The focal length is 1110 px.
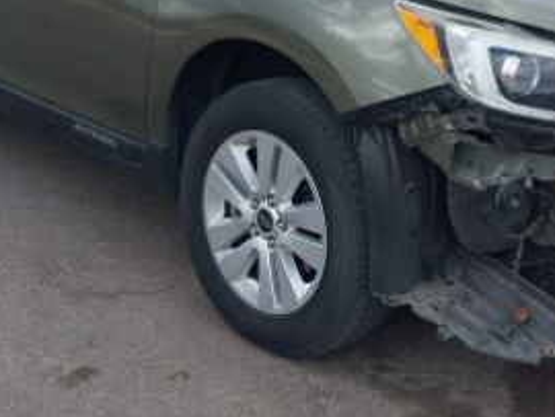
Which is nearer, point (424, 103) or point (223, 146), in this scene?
point (424, 103)

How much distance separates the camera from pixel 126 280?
4043mm

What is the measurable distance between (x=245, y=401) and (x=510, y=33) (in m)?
1.29

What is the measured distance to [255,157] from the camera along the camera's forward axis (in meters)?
3.34

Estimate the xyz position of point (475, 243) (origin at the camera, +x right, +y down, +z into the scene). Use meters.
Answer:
(0.54, 0.09, 3.02)

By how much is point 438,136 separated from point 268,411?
3.12 ft

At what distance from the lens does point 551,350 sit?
291cm

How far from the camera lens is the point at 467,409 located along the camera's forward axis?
10.7 ft

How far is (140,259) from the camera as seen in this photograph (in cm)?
421

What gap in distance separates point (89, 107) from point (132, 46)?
398 mm

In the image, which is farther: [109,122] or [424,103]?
[109,122]

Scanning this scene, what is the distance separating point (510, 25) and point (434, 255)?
677 millimetres

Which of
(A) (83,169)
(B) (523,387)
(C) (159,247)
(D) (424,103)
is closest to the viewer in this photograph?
(D) (424,103)

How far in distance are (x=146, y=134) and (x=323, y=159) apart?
928mm

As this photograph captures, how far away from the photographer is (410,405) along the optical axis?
3.27 m

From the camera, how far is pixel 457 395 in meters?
3.34

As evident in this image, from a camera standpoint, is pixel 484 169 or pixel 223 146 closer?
pixel 484 169

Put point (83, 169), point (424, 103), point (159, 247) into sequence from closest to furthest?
point (424, 103) < point (159, 247) < point (83, 169)

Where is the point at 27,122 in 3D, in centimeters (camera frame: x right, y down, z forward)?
(-99, -34, 441)

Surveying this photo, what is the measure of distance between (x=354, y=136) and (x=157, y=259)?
1420 mm

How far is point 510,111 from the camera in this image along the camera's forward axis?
2.71 m

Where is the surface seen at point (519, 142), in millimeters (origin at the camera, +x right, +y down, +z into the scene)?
(606, -164, 2762)

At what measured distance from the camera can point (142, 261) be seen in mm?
4199
